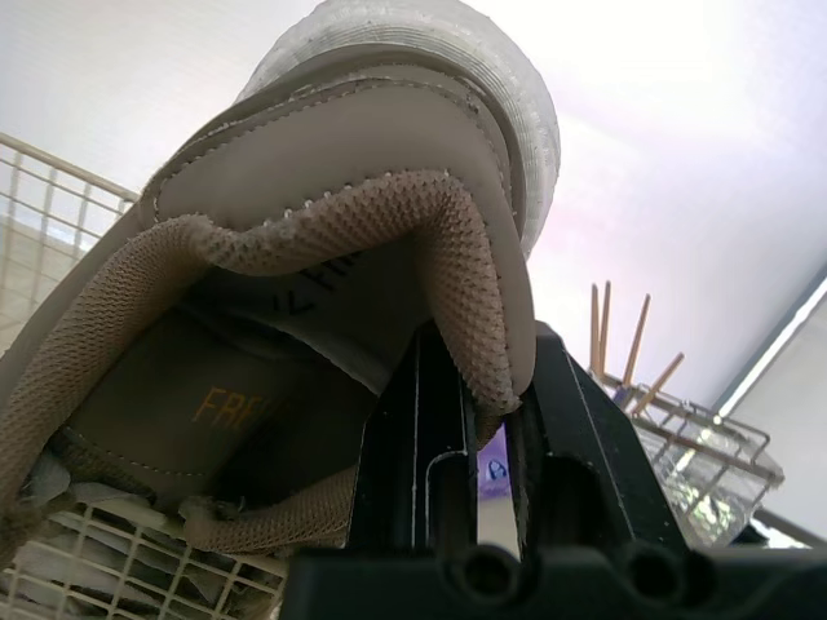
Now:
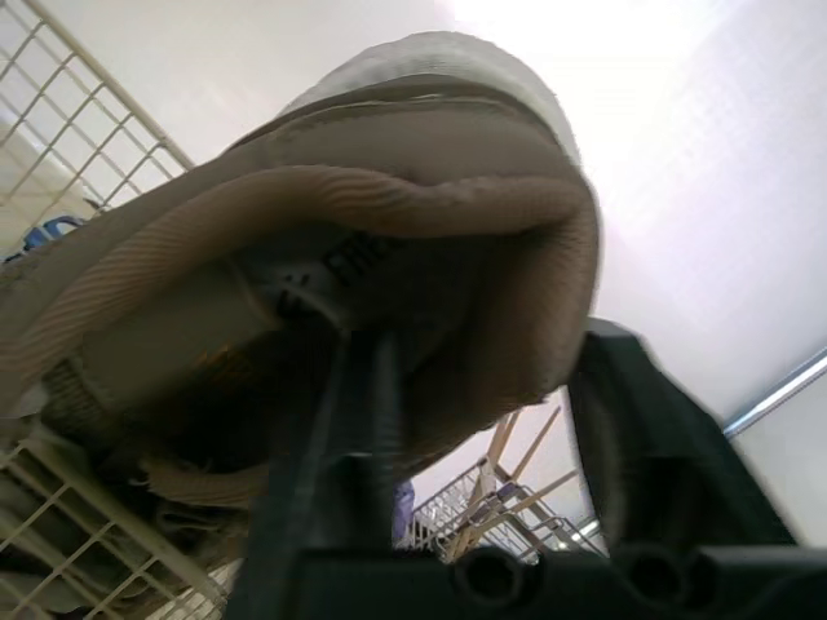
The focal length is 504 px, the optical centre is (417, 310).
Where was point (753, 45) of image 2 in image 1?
out of view
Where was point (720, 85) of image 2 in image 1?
out of view
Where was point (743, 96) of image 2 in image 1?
out of view
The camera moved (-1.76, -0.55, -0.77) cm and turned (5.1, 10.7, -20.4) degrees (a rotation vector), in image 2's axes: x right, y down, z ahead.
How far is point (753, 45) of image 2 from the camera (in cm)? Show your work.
Match in image 1: out of view, so can't triangulate
Estimated depth: about 64.5 cm
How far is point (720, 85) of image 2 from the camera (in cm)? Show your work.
Match in image 1: out of view, so can't triangulate
Estimated depth: about 65.7 cm
